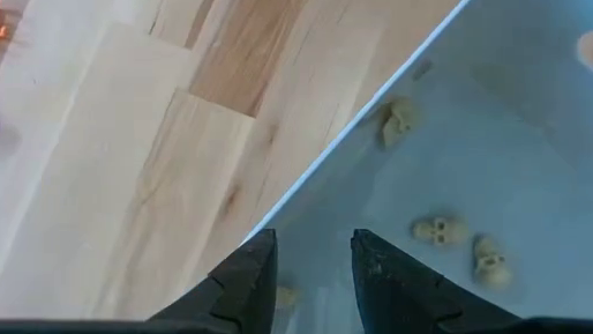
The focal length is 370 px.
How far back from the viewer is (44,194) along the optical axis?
7.24 inches

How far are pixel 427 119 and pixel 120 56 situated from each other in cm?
16.1

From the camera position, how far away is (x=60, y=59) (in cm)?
19.1

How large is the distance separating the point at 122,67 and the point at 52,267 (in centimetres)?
10.8

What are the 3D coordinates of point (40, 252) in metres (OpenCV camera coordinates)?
(-0.129, 0.043, 0.181)

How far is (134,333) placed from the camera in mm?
33

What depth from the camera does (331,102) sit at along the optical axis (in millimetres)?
194

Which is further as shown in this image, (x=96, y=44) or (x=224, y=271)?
(x=96, y=44)

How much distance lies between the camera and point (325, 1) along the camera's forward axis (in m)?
0.199

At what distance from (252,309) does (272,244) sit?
28mm

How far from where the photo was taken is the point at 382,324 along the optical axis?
81 mm

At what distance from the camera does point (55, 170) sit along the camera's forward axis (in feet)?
0.608

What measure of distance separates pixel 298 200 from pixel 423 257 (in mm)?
69

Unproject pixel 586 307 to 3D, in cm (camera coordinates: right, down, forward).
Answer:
(14.3, 6.9, 18.4)

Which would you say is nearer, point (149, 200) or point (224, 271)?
point (224, 271)

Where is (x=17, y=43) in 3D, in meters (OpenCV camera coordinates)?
(-0.145, -0.064, 0.191)

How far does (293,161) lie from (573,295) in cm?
15.3

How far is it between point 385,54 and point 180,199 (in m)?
0.129

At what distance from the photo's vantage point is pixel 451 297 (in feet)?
0.218

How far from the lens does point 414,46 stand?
0.199 metres

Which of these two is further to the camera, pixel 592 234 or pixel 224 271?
pixel 592 234
